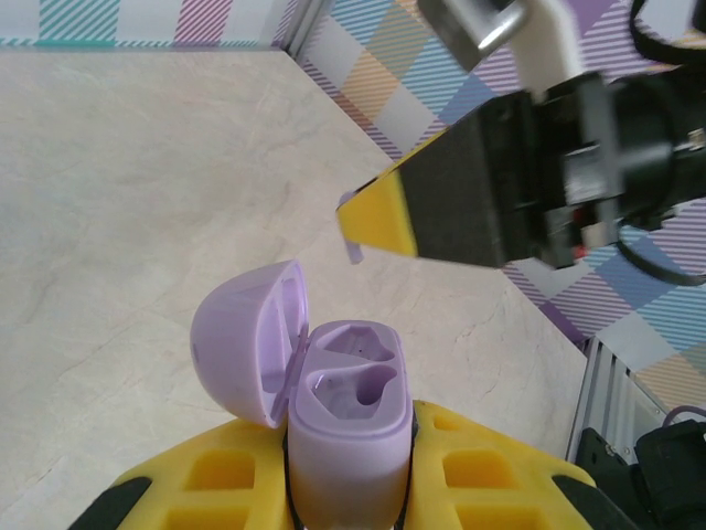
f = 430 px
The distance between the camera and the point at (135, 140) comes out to 443 mm.
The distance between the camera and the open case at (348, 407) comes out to 73 mm.
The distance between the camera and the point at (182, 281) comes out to 375 mm.
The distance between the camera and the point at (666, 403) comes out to 694 mm.
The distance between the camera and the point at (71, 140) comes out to 402 mm.
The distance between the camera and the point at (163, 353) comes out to 329 mm.
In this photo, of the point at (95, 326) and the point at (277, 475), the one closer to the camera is the point at (277, 475).
